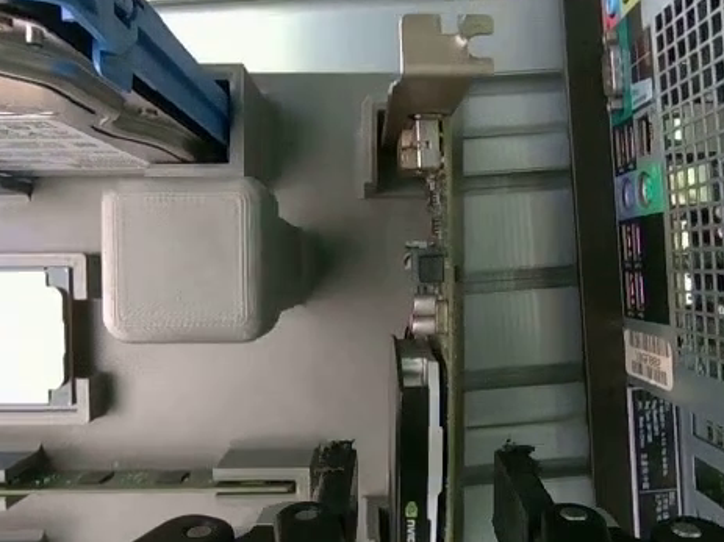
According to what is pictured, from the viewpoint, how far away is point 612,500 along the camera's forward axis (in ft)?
0.762

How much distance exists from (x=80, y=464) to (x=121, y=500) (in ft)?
0.071

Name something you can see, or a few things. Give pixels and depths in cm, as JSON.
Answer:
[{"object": "gpu", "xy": [421, 433], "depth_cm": 16.9}, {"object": "hard drive", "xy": [2, 106], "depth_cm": 13.9}]

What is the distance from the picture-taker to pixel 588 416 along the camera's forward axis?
234mm

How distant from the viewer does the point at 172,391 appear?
24.7 cm

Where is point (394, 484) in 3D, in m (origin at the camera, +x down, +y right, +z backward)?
(0.061, 0.009, -0.172)

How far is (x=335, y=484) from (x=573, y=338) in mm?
155

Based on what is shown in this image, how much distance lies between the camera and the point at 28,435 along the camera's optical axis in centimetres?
24.7

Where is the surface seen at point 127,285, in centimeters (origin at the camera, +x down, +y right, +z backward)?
(0.2, -4.0, -10.7)

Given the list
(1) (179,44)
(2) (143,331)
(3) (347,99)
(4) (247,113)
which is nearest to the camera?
(2) (143,331)

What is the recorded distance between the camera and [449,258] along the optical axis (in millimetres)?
168

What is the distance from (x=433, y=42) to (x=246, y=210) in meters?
0.052

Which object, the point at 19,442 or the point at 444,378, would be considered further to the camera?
the point at 19,442

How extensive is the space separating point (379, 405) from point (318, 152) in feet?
0.339

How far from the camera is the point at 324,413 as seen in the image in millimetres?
245

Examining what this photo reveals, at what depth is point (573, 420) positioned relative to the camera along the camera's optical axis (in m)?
0.248

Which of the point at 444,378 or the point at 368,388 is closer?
the point at 444,378

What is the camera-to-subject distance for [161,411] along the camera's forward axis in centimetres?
24.7
